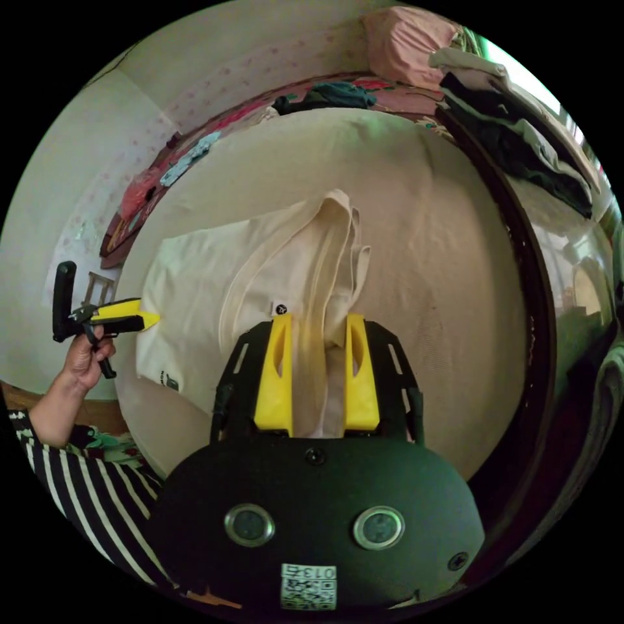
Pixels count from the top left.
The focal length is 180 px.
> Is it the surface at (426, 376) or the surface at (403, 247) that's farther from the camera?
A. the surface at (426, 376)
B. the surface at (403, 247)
B
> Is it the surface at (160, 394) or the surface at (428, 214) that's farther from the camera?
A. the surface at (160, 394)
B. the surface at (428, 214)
A
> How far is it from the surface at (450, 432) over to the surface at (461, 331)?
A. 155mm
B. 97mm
B
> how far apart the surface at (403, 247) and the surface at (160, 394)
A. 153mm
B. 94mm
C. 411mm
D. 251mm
C
